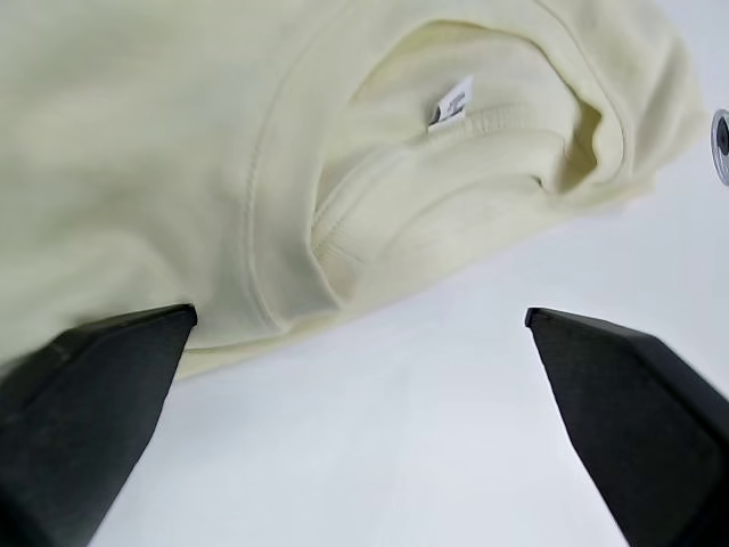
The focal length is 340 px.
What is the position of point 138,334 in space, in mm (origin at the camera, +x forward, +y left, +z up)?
(75, 49, -9)

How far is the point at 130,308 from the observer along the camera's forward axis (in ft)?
0.319

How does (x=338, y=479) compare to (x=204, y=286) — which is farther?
(x=338, y=479)

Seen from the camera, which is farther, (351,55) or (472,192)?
(472,192)

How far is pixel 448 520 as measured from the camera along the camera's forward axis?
0.161 metres

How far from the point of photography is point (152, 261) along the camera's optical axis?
0.098 meters

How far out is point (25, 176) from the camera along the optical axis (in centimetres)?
8.2

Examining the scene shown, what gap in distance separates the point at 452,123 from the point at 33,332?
147 mm

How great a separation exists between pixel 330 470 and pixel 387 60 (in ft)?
0.507

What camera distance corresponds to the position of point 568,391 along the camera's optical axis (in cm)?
8.1

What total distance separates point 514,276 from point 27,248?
19.4 cm

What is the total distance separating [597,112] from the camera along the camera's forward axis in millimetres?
169

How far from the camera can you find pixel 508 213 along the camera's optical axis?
16.2 cm

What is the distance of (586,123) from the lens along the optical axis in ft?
0.550

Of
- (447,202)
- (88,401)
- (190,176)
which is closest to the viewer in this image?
(88,401)

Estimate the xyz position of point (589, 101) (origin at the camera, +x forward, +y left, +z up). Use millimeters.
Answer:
(167, -109, 92)

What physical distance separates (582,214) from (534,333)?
0.422 feet
